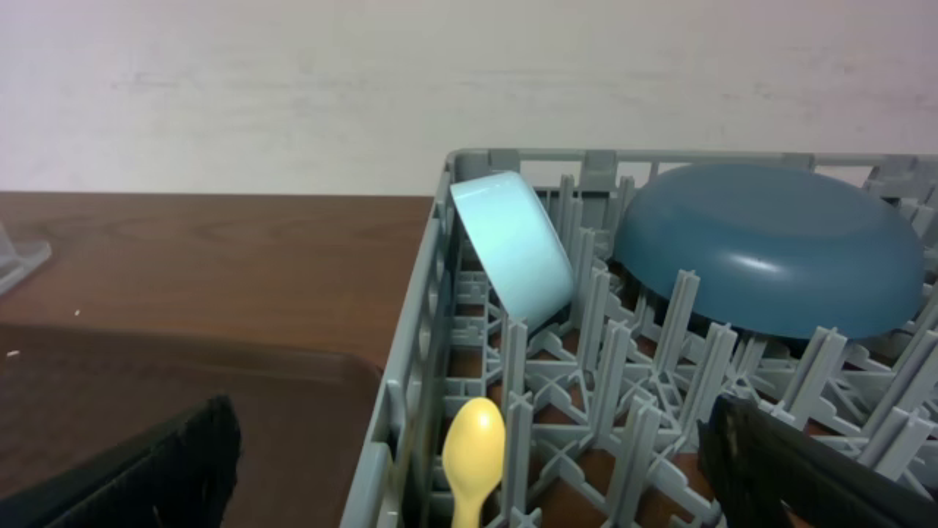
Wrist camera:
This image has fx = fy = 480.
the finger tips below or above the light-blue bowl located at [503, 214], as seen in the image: below
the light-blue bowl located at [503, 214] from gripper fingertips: 0.21 m
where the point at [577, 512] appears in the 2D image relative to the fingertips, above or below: below
